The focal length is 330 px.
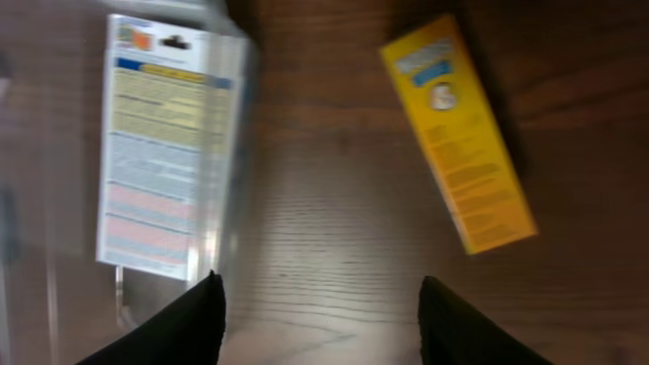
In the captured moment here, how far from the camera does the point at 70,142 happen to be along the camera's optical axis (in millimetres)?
289

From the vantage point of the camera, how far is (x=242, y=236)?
289mm

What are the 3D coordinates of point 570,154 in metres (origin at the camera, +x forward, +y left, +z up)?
(0.241, -0.184, 0.019)

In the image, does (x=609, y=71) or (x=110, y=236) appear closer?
(x=609, y=71)

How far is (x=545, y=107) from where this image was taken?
0.774 feet

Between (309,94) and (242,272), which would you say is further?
(242,272)

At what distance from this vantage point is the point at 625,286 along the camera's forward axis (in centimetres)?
25.7

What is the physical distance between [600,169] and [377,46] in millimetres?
188

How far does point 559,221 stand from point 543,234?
0.015 m

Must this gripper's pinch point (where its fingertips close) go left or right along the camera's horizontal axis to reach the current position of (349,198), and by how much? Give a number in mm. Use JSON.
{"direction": "right", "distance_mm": 23}

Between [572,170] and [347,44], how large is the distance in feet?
0.632

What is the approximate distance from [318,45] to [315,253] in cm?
16.9

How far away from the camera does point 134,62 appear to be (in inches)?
9.17

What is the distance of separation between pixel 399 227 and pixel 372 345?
116mm

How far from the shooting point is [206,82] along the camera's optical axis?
0.231 m

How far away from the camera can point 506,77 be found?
0.235 m

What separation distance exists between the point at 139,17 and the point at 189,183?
12.1cm

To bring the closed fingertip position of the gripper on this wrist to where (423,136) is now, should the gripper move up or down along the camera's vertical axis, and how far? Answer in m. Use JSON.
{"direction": "up", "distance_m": 0.061}

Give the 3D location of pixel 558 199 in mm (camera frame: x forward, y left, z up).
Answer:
(249, -181, -14)

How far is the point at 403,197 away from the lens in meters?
0.264

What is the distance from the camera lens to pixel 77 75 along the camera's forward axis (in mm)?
274

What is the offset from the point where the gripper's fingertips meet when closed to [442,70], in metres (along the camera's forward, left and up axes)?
(0.091, -0.069, 0.098)

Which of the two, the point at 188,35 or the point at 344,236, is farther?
the point at 344,236

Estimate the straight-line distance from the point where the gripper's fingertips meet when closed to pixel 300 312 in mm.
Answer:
222

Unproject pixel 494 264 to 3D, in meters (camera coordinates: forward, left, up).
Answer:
(0.267, -0.141, -0.068)
